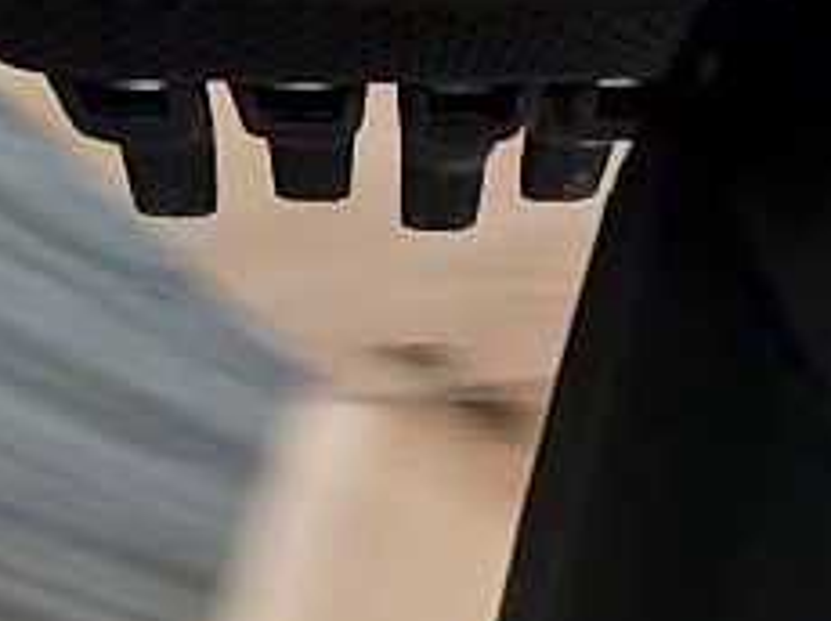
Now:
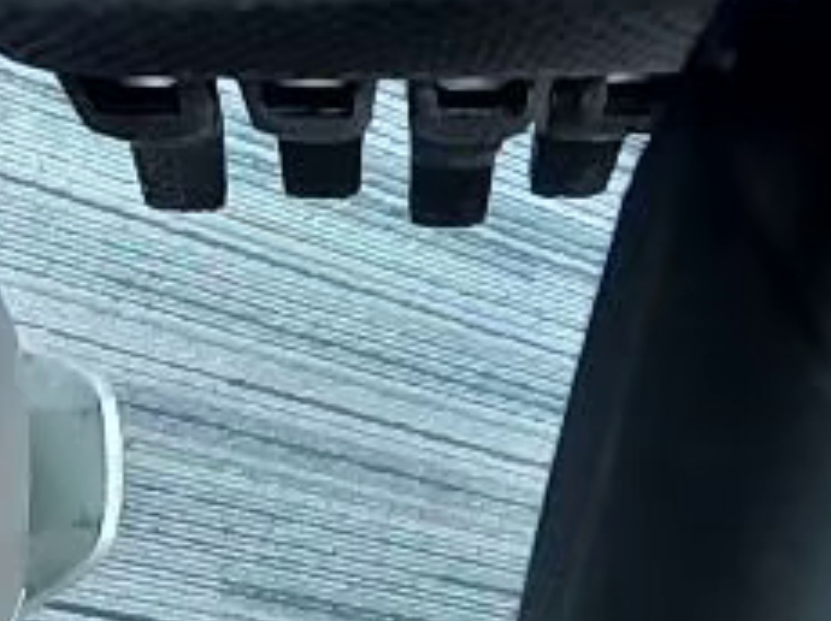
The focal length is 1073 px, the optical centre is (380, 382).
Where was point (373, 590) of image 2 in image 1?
out of view
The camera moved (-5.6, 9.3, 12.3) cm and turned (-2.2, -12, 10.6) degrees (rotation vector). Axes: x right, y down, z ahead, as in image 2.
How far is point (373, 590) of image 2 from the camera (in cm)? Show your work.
Match in image 1: out of view, so can't triangulate
Depth: about 54.5 cm
